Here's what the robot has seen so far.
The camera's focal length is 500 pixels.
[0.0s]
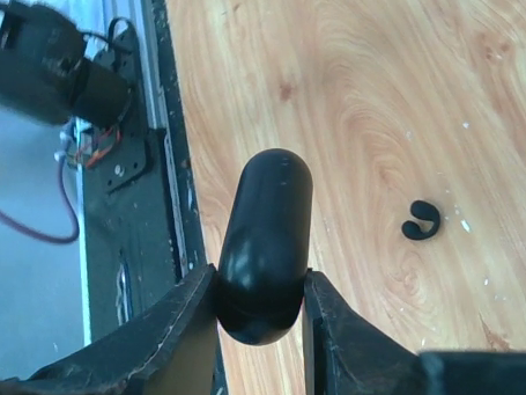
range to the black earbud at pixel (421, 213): 32 cm
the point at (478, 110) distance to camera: 33 cm
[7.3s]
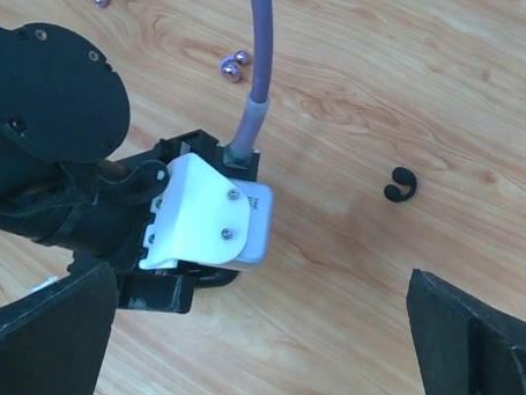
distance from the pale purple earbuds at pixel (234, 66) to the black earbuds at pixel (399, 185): 17 cm
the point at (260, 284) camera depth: 39 cm
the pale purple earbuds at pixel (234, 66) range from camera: 43 cm
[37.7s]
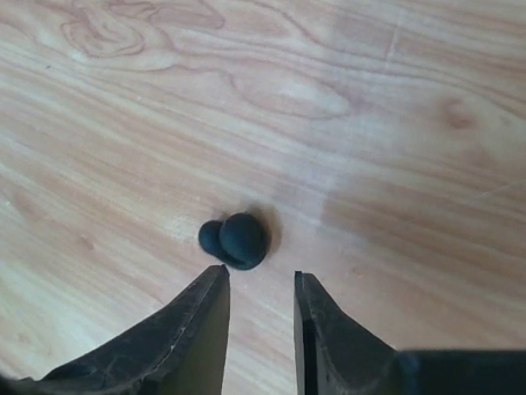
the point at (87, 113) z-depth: 22 cm
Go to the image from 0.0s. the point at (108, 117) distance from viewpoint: 54 cm
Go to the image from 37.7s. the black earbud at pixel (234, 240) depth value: 18 cm
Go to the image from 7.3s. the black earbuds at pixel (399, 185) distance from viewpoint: 38 cm
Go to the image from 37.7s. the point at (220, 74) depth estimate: 17 cm
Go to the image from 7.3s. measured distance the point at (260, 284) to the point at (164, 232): 16 cm
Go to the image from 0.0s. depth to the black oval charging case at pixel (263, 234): 13 cm
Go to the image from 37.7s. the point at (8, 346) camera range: 33 cm
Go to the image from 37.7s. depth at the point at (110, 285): 25 cm
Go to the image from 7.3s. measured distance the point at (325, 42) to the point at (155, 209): 24 cm
